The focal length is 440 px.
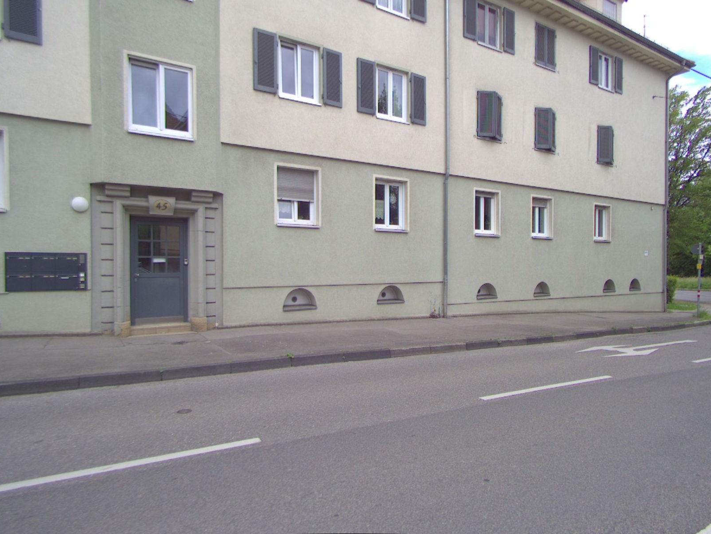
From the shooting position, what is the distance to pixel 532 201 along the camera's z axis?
16.0 metres

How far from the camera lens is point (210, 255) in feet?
32.6

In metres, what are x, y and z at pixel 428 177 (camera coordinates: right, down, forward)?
(2.18, -2.59, 13.16)

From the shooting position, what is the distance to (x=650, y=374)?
6904 millimetres

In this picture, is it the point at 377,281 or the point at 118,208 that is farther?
the point at 377,281

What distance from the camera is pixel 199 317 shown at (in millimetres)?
9666

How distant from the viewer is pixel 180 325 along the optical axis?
9.64m

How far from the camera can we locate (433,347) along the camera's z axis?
8.93 metres

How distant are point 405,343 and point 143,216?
6.17 m

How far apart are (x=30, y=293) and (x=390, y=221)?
339 inches

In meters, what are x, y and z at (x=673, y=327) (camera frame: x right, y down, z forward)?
(10.01, 1.83, 13.79)

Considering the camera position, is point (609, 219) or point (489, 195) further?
point (609, 219)

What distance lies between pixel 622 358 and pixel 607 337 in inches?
123

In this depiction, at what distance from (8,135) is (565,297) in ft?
56.7

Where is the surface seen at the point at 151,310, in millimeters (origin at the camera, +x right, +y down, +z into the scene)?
(-4489, 922, 9591)

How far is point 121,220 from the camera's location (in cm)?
902

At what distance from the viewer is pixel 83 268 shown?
8609 millimetres

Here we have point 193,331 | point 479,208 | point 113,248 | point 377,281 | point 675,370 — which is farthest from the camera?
point 479,208

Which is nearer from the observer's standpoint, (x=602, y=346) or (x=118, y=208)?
(x=118, y=208)

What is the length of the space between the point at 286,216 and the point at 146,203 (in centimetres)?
327

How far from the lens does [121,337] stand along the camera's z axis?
8.64m

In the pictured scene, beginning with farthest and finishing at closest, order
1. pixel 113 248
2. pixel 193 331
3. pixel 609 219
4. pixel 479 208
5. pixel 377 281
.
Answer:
1. pixel 609 219
2. pixel 479 208
3. pixel 377 281
4. pixel 193 331
5. pixel 113 248

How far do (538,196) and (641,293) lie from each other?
7960 mm
